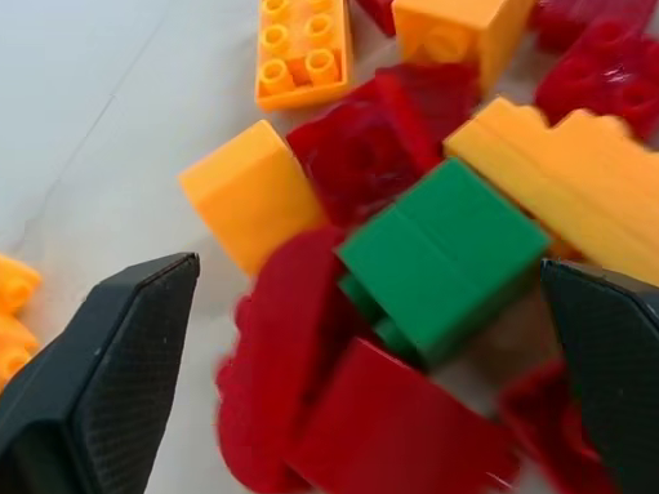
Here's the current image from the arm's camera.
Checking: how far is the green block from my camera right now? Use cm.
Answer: Somewhere near 10.8 centimetres.
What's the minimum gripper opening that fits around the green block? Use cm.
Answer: Around 3.6 centimetres across.
